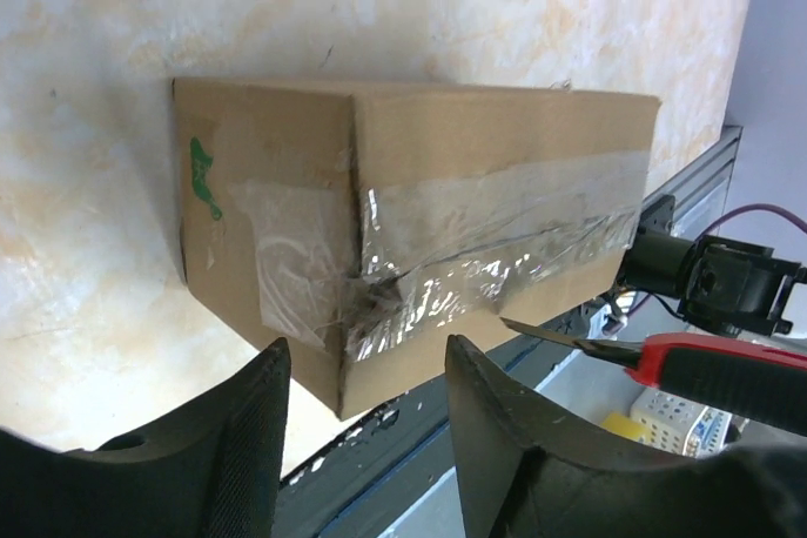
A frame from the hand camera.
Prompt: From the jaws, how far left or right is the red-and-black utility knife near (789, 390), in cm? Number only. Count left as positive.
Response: -10.9

